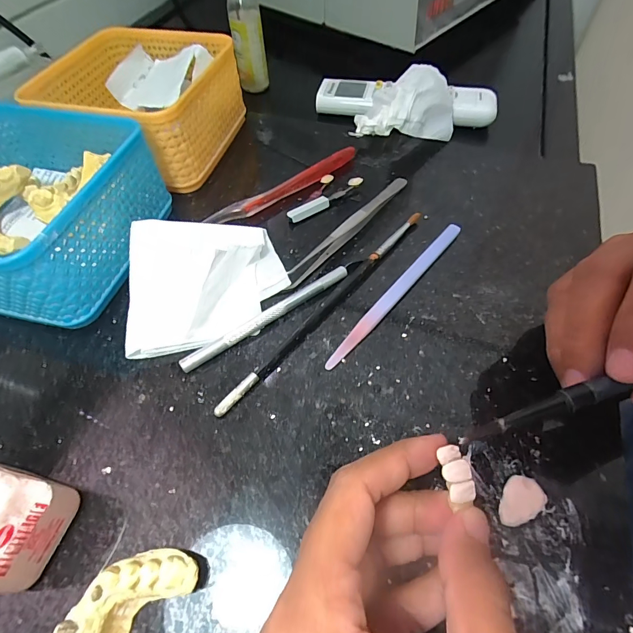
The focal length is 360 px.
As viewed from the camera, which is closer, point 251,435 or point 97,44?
point 251,435

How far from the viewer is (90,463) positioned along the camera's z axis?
0.595 feet

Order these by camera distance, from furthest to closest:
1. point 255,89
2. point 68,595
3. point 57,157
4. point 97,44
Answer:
point 255,89 > point 97,44 > point 57,157 > point 68,595

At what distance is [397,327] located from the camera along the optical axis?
0.716 feet

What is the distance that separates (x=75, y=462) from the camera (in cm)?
18.2

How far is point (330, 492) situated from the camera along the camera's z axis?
12.2 cm

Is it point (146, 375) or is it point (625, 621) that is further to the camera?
point (146, 375)

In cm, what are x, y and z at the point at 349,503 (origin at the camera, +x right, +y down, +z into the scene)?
(1.1, 6.1, 11.8)

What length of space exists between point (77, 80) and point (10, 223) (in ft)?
0.45

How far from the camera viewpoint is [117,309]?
0.23 metres

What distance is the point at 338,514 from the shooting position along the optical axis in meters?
0.12

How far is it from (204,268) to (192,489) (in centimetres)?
12.8

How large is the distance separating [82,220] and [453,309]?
221 mm

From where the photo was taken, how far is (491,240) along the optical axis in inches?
9.97

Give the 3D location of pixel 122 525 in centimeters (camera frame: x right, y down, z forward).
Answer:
(-8.9, 9.6, 16.7)

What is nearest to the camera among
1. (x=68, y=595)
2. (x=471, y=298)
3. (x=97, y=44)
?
(x=68, y=595)

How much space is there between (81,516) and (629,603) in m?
0.24

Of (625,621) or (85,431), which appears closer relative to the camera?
(625,621)

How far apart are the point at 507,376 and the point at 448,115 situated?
0.27m

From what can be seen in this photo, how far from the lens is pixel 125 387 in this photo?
20.4 centimetres

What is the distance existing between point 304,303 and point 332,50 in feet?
1.42

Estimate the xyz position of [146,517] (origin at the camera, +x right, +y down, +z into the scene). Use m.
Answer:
(-0.078, 0.093, 0.168)

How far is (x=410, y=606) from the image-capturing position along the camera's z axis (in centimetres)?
13.4
